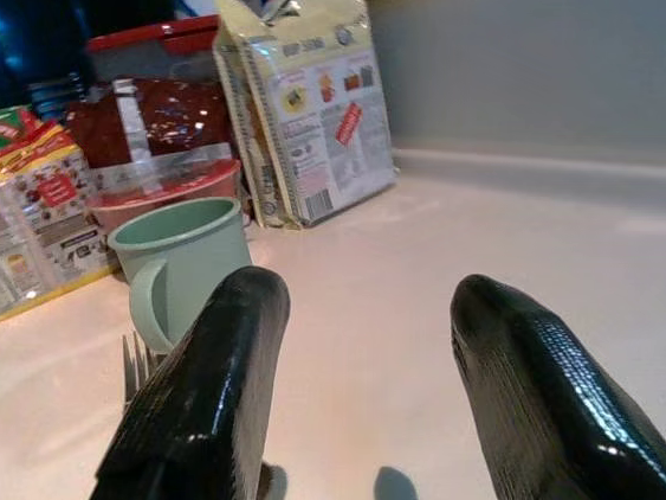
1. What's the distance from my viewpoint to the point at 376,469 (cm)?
20.3
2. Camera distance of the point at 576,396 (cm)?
6.2
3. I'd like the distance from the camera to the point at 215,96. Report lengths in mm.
496
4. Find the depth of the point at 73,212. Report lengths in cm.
44.6
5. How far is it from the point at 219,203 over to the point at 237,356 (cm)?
29.0
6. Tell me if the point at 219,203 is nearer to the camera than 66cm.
Yes.
